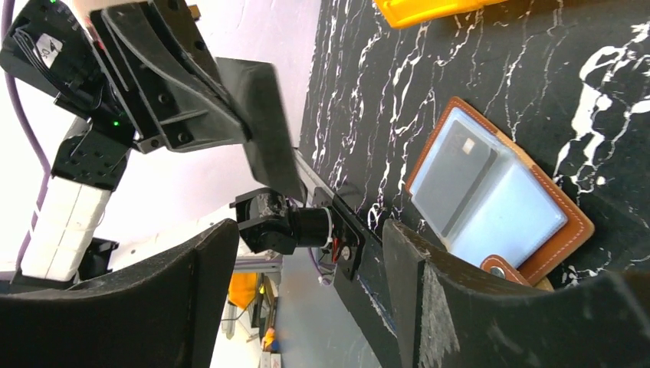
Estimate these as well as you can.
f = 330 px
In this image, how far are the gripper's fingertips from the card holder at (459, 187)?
16.4 cm.
